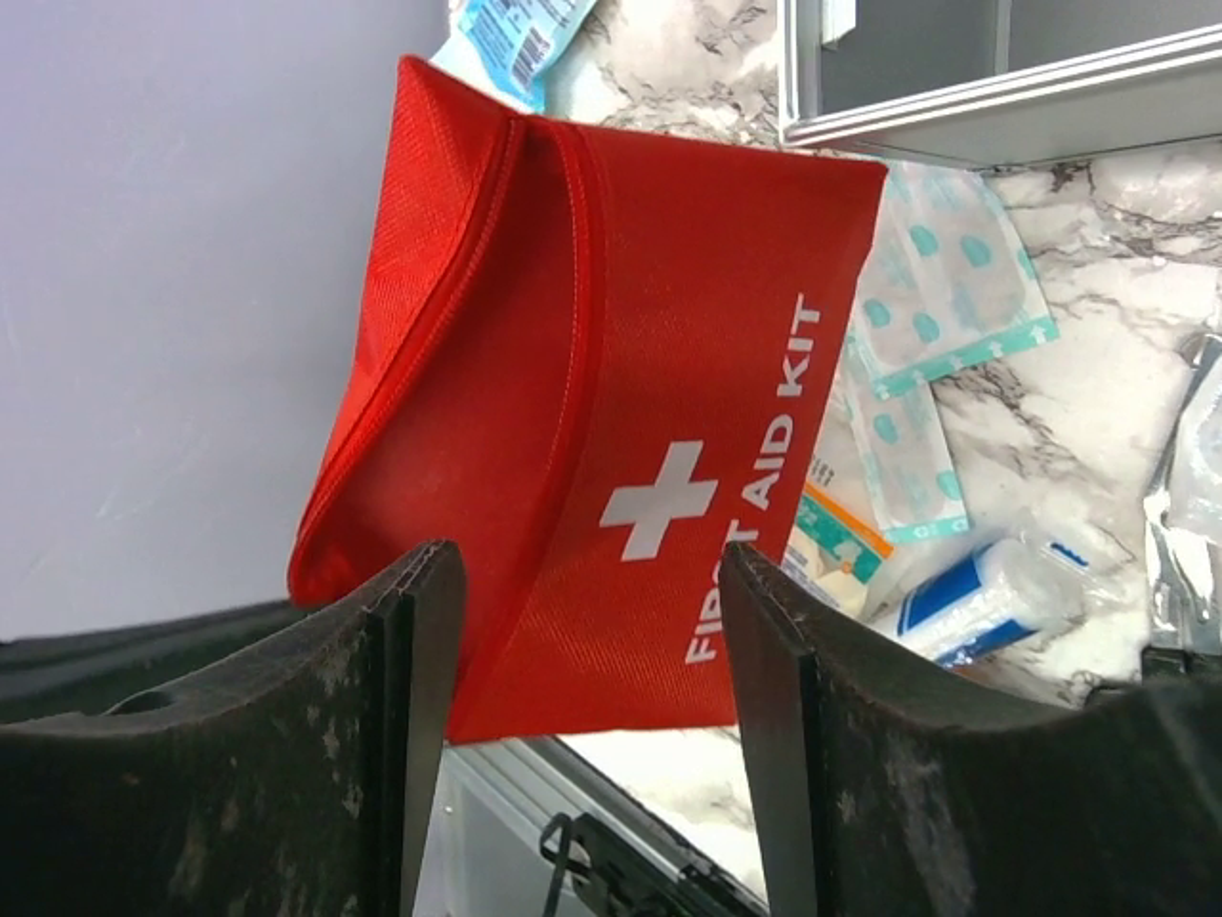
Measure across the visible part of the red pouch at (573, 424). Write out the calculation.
True span ≈ 15.8 cm
Edge pixels: (502, 735), (640, 134)
Span in pixels = √((640 − 502)² + (735 − 134)²) = 617 px
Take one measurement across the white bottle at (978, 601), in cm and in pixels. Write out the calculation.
True span ≈ 3.1 cm
Edge pixels: (964, 559), (995, 647)
Span in pixels = √((995 − 964)² + (647 − 559)²) = 93 px
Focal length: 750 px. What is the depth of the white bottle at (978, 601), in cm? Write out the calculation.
Distance from the camera = focal length × true span / span in pixels = 750 × 3.1 / 93 = 25.0 cm
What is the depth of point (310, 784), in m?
0.074
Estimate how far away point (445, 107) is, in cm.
15.0
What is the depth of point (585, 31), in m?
0.369
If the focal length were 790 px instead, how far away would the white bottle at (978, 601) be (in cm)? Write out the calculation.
Distance from the camera = focal length × true span / span in pixels = 790 × 3.1 / 93 = 26.3 cm
